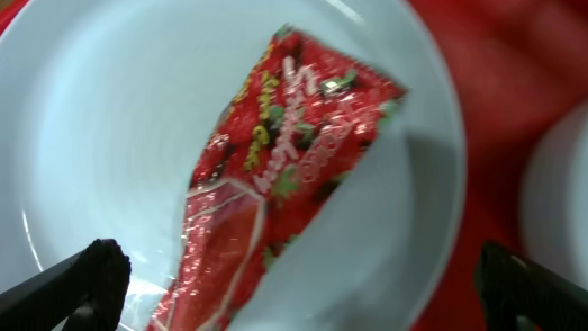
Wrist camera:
Getting the fingertips onto the wrapper at (313, 106) requires moving 0.5 cm to the right, 2.0 cm up and 5.6 cm forward.
Ignoring sideways offset, the red tray at (542, 17) is ahead of the fingertips along the gripper's pointing direction by 9.3 cm.
Taken left-right from the claw, the red tray at (542, 17) is located 10.6 cm to the right.
In my own camera frame, to point at the red tray at (542, 17) I have to go up.
